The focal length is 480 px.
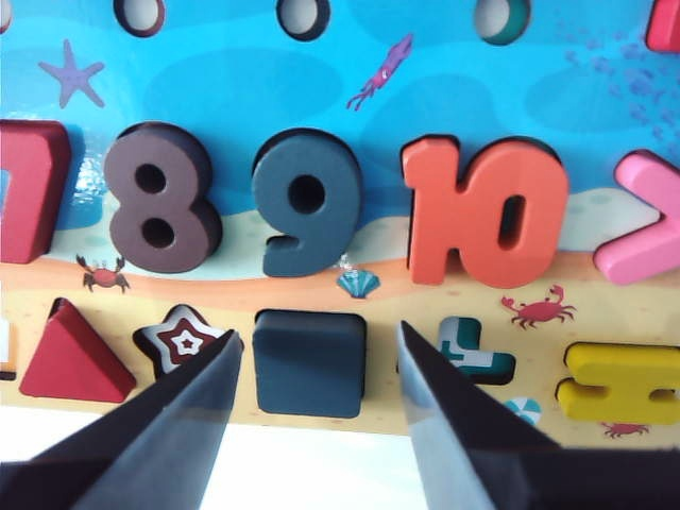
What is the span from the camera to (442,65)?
11.9cm

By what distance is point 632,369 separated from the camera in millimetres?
144

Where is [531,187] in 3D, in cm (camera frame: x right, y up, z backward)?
(4.7, 1.7, -12.3)

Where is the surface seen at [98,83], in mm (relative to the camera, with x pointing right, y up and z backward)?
(-65, 44, -126)

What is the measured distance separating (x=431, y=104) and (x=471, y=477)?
0.09 m

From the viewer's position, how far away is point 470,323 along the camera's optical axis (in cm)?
15.3

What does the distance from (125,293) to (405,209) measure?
3.62 inches

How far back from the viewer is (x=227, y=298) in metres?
0.15

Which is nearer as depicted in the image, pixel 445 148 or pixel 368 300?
pixel 445 148

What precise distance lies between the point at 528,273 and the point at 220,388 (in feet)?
0.28

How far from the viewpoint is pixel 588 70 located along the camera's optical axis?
0.384ft

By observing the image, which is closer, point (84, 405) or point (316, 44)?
point (316, 44)

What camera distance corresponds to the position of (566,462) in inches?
1.84

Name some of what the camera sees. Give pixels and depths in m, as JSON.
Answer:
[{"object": "cube", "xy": [310, 364], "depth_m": 0.150}]

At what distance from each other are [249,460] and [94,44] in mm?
145

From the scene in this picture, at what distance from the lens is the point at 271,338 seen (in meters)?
0.15

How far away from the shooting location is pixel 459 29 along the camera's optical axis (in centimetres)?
11.5
